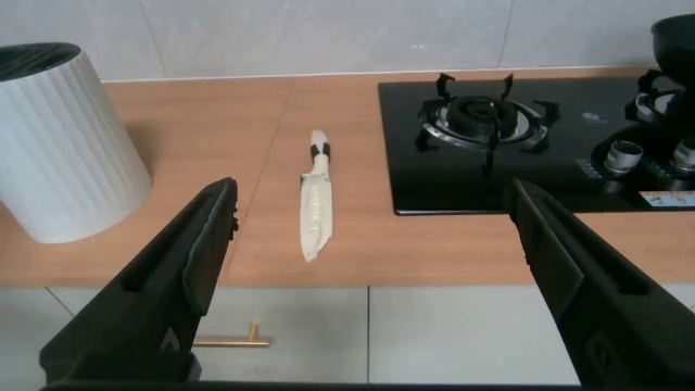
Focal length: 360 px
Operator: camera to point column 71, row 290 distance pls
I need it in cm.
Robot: 44.7 cm
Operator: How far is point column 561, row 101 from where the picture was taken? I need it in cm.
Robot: 65.1 cm
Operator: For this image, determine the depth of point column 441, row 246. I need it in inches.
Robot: 16.0 in
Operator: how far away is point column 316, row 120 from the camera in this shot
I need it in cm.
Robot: 62.4 cm
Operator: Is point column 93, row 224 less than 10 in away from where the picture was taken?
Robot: Nope
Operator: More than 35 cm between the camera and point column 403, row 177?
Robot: Yep
